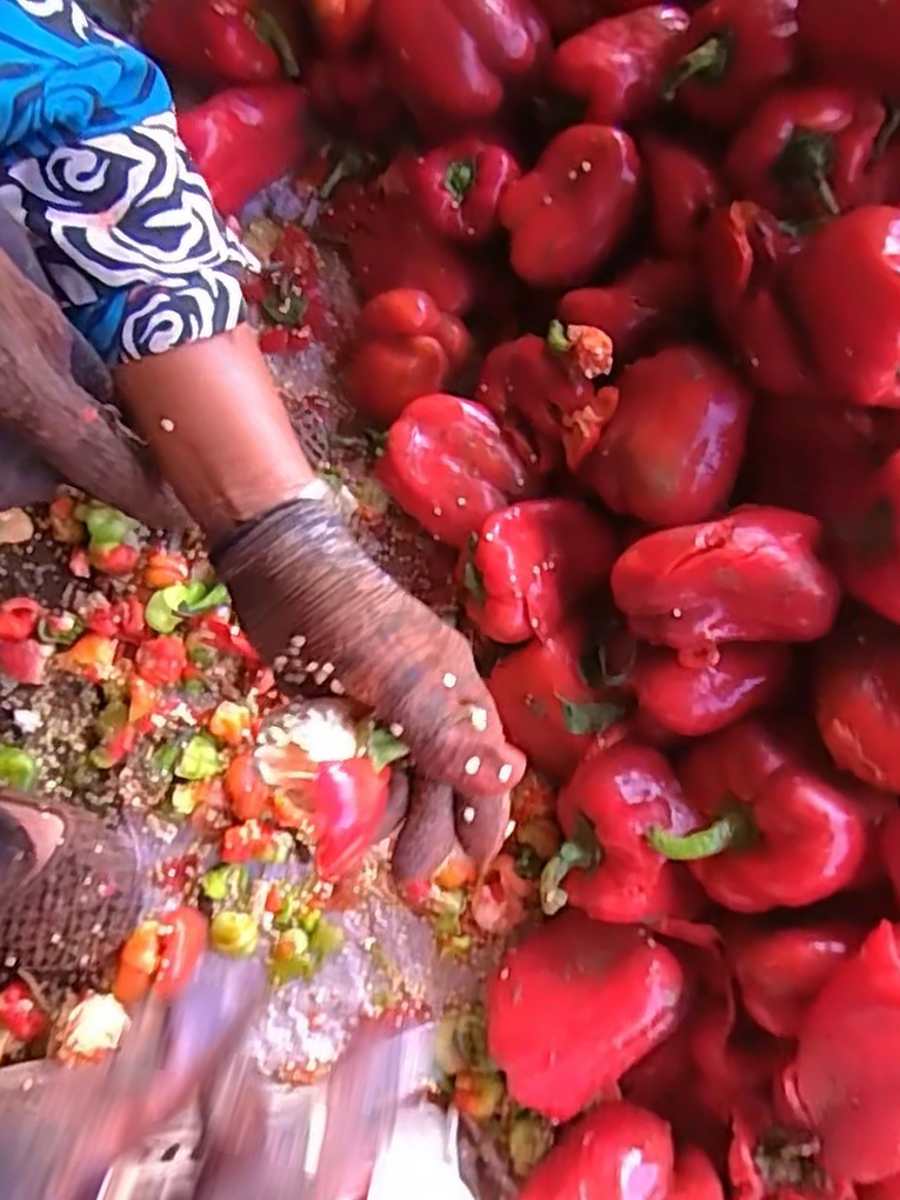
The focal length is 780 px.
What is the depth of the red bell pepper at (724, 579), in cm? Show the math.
Edge pixels: (611, 593), (832, 574)
Physical size ~ 12.0 cm
Size in the image = sqrt((832 - 611)**2 + (593 - 574)**2) = 222 px
Distance from the camera = focal length * physical size / size in the image = 780 * 12.0 / 222 = 42.2 cm
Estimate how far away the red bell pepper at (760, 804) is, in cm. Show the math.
Edge pixels: (682, 762), (844, 890)
Physical size ~ 11.1 cm
Size in the image = sqrt((844 - 682)**2 + (890 - 762)**2) = 206 px
Distance from the camera = focal length * physical size / size in the image = 780 * 11.1 / 206 = 42.0 cm
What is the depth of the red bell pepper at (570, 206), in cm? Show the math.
Edge pixels: (570, 126), (569, 286)
Physical size ~ 10.6 cm
Size in the image = sqrt((570 - 569)**2 + (286 - 126)**2) = 160 px
Distance from the camera = focal length * physical size / size in the image = 780 * 10.6 / 160 = 51.7 cm
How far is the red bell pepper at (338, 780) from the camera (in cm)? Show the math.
Edge pixels: (270, 714), (358, 865)
Physical size ~ 6.4 cm
Size in the image = sqrt((358 - 270)**2 + (865 - 714)**2) = 175 px
Distance from the camera = focal length * physical size / size in the image = 780 * 6.4 / 175 = 28.5 cm
